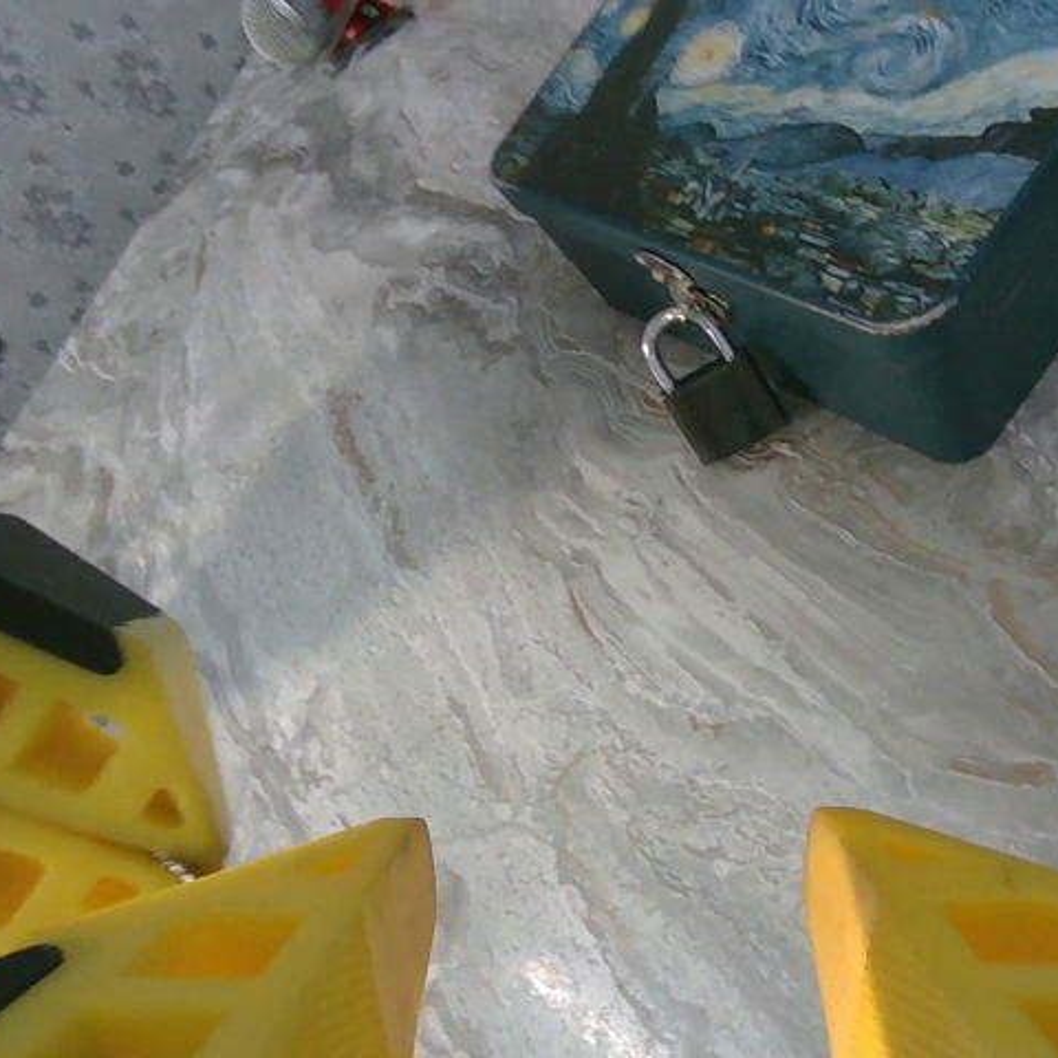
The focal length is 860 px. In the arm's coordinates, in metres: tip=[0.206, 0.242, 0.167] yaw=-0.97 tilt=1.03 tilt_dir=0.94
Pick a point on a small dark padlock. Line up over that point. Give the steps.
Small dark padlock: at (724, 400)
Where the gripper would land: (921, 922)
Error right in the image ≈ -0.029 m
Error up in the image ≈ 0.149 m
Image right, in the arm's axes = (cos(yaw), sin(yaw)) = (cos(-0.97), sin(-0.97)) = (0.565, -0.825)
Image up, in the arm's axes = (-sin(yaw), cos(yaw)) = (0.825, 0.565)
Move = error right · image right + error up · image up = -0.029 · (0.565, -0.825) + 0.149 · (0.825, 0.565) = (0.107, 0.108) m
Target = tip + move = (0.206, 0.242) + (0.107, 0.108) = (0.313, 0.350) m
Length of the move = √(0.107² + 0.108²) = 0.152 m
Lined up before the move (within 0.02 m)? 0.152 ≥ 0.02, so no
